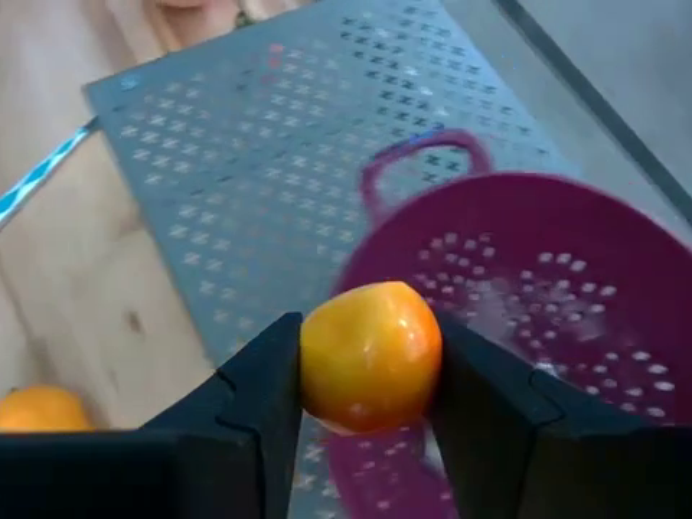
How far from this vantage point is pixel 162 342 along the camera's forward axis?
1.106 ft

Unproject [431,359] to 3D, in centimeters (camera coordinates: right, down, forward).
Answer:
(1.6, 1.9, 8.9)

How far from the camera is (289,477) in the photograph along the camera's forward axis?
8.5 cm

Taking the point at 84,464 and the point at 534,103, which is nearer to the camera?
the point at 84,464

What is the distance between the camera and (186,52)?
0.263m

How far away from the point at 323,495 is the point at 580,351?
12.4cm

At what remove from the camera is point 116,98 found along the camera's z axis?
0.811ft

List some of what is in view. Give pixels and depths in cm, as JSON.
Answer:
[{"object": "small round orange fruit", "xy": [369, 358], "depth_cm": 8.5}, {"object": "bowl", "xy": [560, 317], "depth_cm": 20.7}]

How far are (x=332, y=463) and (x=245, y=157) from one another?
0.531ft

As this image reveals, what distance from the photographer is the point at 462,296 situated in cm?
20.8

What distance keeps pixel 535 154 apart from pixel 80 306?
12.75 inches

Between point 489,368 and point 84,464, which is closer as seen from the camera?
point 84,464

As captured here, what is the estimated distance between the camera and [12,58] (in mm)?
404

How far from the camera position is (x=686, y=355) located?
0.179 metres

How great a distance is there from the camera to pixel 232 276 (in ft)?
0.728

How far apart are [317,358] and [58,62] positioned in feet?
1.480

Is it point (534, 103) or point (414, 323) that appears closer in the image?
point (414, 323)

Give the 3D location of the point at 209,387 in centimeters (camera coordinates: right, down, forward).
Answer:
(-2.0, 1.9, 6.9)
